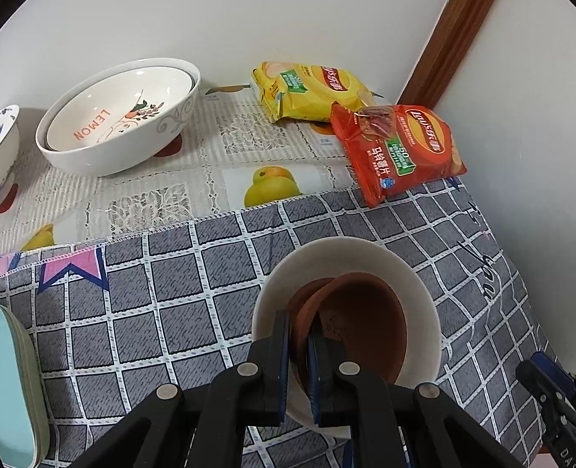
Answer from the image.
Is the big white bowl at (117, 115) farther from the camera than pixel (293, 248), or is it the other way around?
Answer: The big white bowl at (117, 115)
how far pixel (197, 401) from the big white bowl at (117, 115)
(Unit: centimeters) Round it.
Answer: Approximately 34 cm
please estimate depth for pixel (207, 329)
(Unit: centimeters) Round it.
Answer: Approximately 17 cm
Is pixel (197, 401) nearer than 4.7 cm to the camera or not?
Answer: No
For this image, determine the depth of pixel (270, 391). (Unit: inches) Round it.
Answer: Approximately 3 in
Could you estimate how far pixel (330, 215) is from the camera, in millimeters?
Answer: Approximately 236 mm
